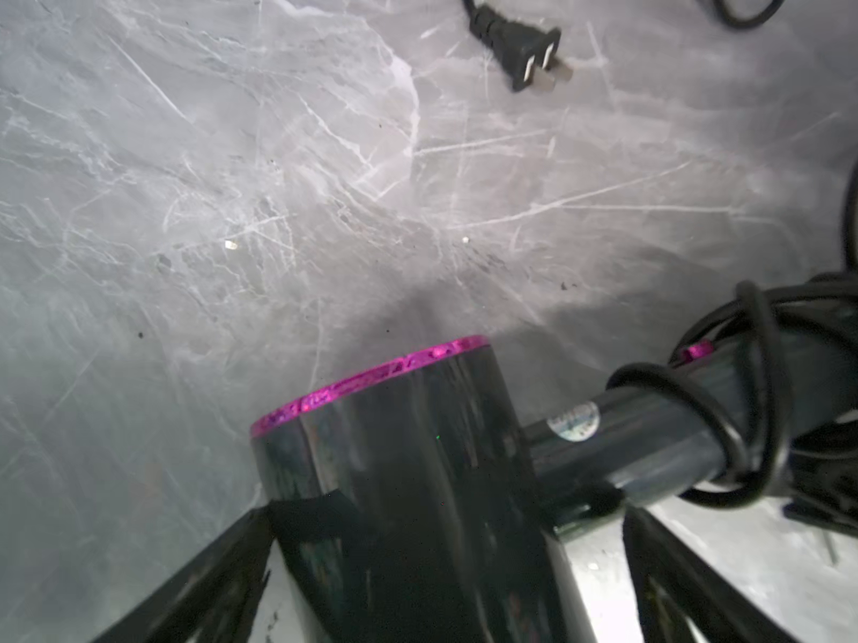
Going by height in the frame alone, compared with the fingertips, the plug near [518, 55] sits higher.
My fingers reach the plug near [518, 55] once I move 0.032 m right, 0.118 m up and 0.149 m forward.
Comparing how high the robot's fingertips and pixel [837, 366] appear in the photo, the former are lower.
